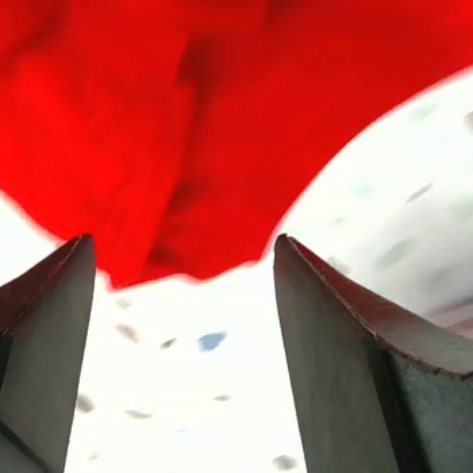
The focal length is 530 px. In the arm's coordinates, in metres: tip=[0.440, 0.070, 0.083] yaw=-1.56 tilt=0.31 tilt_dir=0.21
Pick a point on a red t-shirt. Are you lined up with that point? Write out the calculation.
Red t-shirt: pixel (152, 54)
Going straight down, the gripper lands at: (195, 140)
Gap right in the picture ≈ -0.016 m
Gap up in the picture ≈ 0.033 m
Picture right, in the arm's axes = (cos(yaw), sin(yaw)) = (cos(-1.56), sin(-1.56)) = (0.011, -1.000)
Picture up, in the arm's axes = (-sin(yaw), cos(yaw)) = (1.000, 0.011)
Move = gap right · picture right + gap up · picture up = -0.016 · (0.011, -1.000) + 0.033 · (1.000, 0.011) = (0.033, 0.016) m
Goal = tip + move = (0.440, 0.070) + (0.033, 0.016) = (0.473, 0.086) m
Distance to move = √(0.033² + 0.016²) = 0.037 m
Lined up (within 0.02 m)? 0.037 ≥ 0.02, so no
